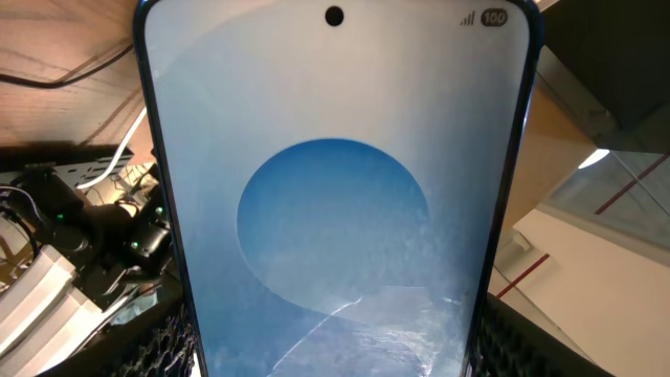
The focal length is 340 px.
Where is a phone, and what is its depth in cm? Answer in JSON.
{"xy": [338, 106], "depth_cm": 6.9}
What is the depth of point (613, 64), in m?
0.67
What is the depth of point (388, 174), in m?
0.07
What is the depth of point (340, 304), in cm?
8.6
